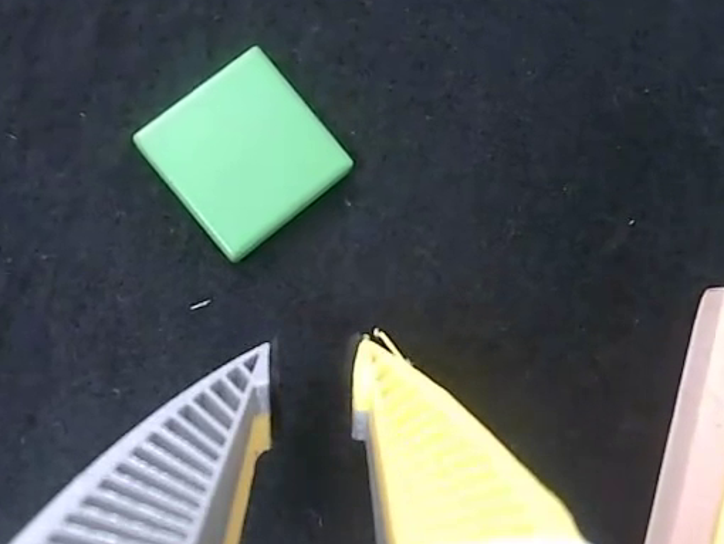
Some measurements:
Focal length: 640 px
Prompt: How far does the camera sit from the surface at x=331, y=98?
[A] 70mm [B] 152mm
Response: [B] 152mm

Prompt: Let me know whether the surface at x=210, y=297 is farther from the camera than 100mm.
[A] No [B] Yes
Response: [B] Yes

Prompt: Is the green square at x=246, y=149 set back farther from the camera than the surface at x=701, y=23?
[A] No [B] Yes
Response: [A] No

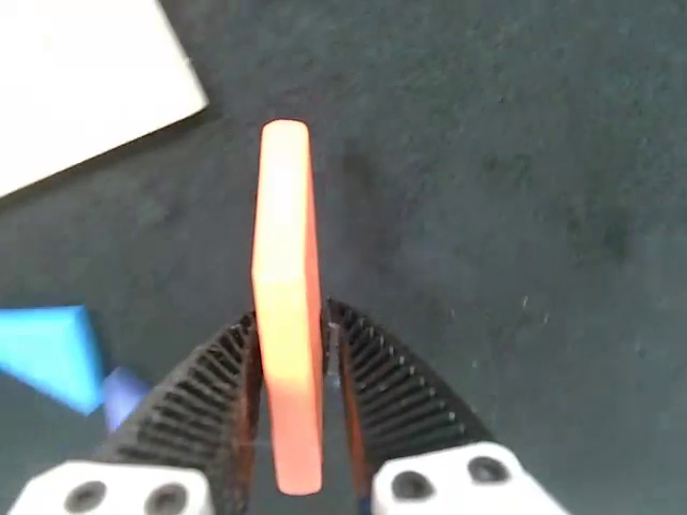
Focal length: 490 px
Prompt: How far does the camera sit from the surface at x=85, y=437?
[A] 262mm [B] 175mm
Response: [B] 175mm

Prompt: Let me know whether the blue triangle at x=47, y=355 is farther from the camera than 200mm.
[A] No [B] Yes
Response: [A] No

Prompt: Is the surface at x=370, y=296 set back farther from the camera than the surface at x=249, y=367?
[A] Yes [B] No
Response: [A] Yes

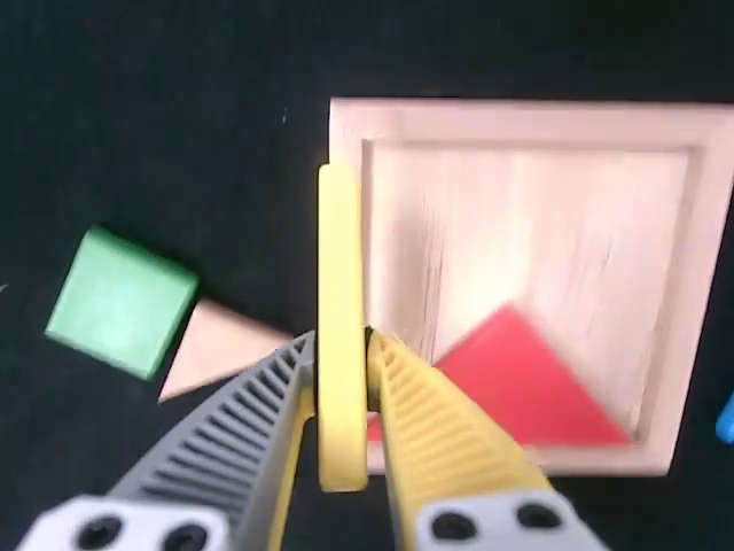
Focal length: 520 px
Prompt: How far does the camera sit from the plain wooden triangle at x=219, y=355?
[A] 344mm [B] 168mm
Response: [B] 168mm

Prompt: Let me know whether the surface at x=190, y=362 is farther from the camera than 330mm.
[A] No [B] Yes
Response: [A] No

